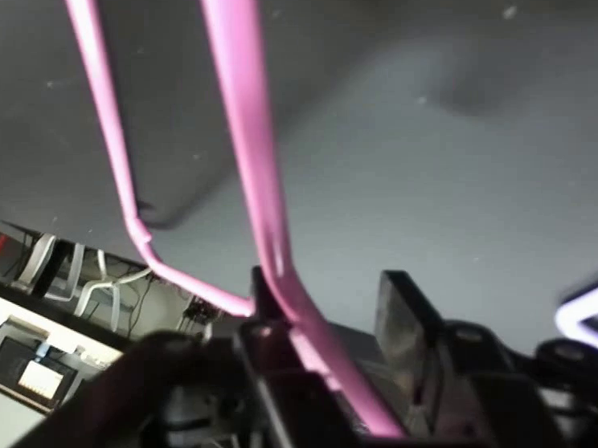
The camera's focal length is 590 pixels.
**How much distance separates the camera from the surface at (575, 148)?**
15.3 centimeters

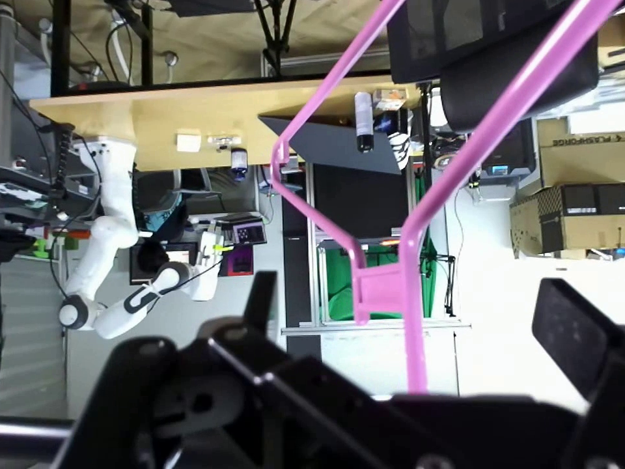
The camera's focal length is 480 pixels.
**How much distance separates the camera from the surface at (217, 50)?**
274.0 centimeters

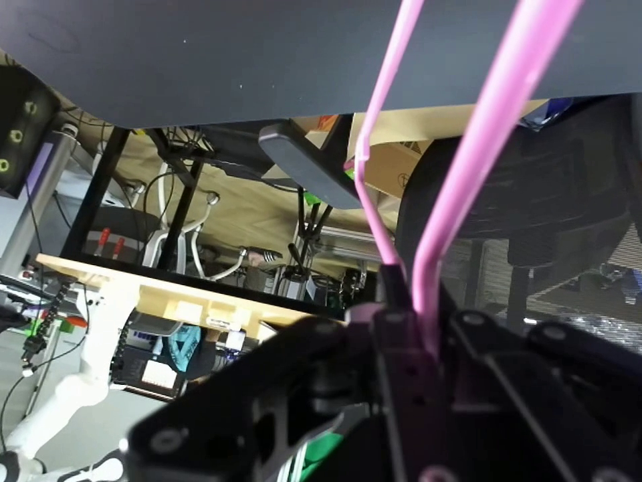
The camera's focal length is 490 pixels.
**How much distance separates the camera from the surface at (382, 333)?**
12.1 centimeters

